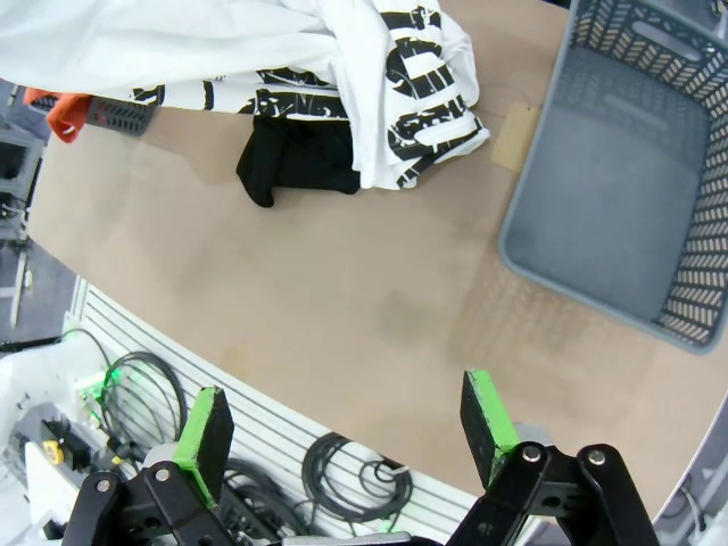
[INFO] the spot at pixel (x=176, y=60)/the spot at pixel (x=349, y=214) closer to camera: the spot at pixel (x=176, y=60)
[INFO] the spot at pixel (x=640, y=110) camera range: 37.4 centimeters
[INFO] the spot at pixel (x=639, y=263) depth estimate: 38.6 centimeters
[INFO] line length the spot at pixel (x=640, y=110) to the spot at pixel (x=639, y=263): 17.7 centimeters
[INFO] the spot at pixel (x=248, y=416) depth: 68.2 centimeters
